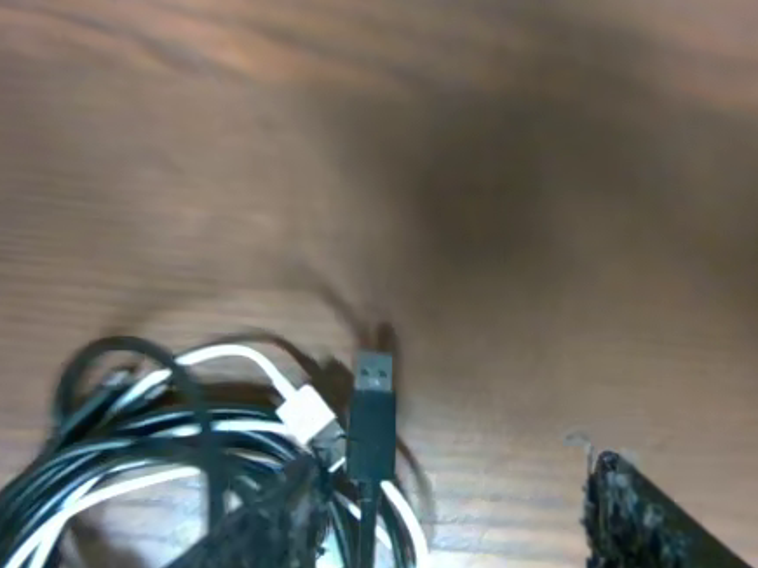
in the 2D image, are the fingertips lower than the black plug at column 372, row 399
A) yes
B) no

A) yes

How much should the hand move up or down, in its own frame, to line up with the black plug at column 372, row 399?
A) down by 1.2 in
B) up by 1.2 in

A) down by 1.2 in

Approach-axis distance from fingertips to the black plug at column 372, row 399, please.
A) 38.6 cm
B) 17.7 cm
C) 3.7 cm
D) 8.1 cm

D) 8.1 cm

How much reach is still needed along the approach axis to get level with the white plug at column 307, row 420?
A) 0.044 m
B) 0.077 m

B) 0.077 m

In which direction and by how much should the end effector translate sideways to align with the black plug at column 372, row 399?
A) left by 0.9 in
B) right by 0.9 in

A) left by 0.9 in

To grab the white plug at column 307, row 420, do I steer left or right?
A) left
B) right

A) left

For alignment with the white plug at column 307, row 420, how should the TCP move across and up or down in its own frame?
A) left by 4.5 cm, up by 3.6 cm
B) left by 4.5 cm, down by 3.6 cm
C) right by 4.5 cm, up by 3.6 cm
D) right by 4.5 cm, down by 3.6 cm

B) left by 4.5 cm, down by 3.6 cm

